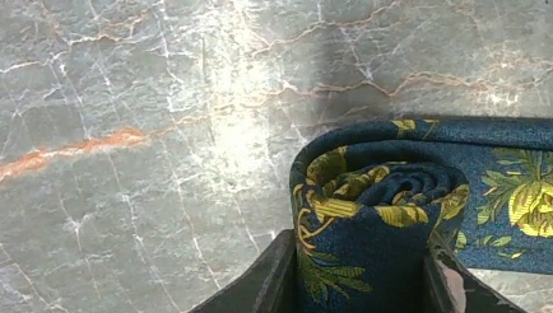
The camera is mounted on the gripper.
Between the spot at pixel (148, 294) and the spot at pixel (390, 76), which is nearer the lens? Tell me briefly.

Should be the spot at pixel (390, 76).

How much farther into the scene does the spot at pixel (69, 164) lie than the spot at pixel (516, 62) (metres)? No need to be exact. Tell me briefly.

About 0.03 metres further away.

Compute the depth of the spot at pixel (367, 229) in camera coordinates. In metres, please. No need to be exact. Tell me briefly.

Close to 0.11 metres.

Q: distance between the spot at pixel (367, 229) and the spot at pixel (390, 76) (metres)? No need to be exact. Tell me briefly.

Roughly 0.08 metres in a straight line.

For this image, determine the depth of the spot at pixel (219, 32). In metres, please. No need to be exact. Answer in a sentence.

The spot at pixel (219, 32) sits about 0.17 metres away.

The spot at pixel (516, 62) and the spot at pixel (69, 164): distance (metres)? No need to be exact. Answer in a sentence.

I get 0.15 metres.

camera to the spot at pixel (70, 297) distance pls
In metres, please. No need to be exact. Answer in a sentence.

Its depth is about 0.21 metres.

